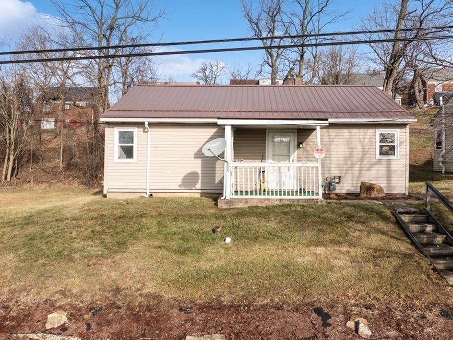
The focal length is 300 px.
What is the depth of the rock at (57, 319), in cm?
425.0
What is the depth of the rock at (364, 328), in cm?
402.7
